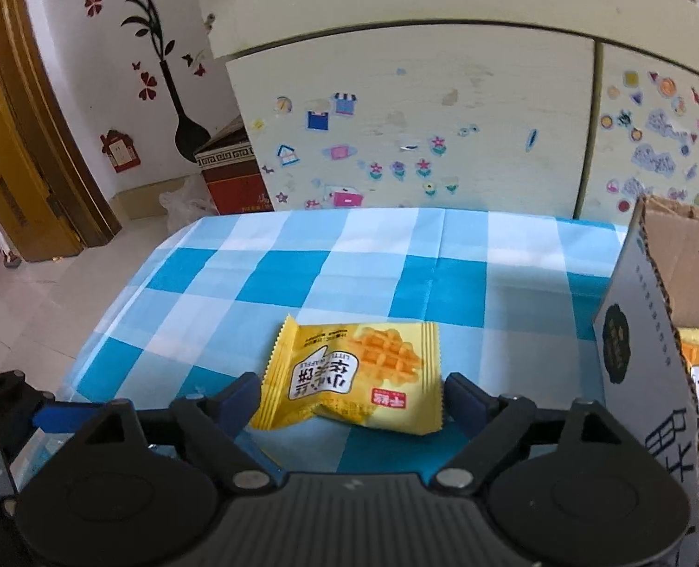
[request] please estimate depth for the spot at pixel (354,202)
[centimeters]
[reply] The camera is 27.7 centimeters from the spot at pixel (354,202).
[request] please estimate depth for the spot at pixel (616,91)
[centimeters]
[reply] The camera is 14.9 centimeters from the spot at pixel (616,91).
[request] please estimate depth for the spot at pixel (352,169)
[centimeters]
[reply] The camera is 25.6 centimeters from the spot at pixel (352,169).
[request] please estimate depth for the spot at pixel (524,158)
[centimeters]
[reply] The camera is 21.0 centimeters from the spot at pixel (524,158).
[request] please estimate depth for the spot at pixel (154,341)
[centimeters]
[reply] The camera is 21.5 centimeters from the spot at pixel (154,341).
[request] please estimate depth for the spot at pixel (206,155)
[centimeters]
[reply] The camera is 47.0 centimeters from the spot at pixel (206,155).
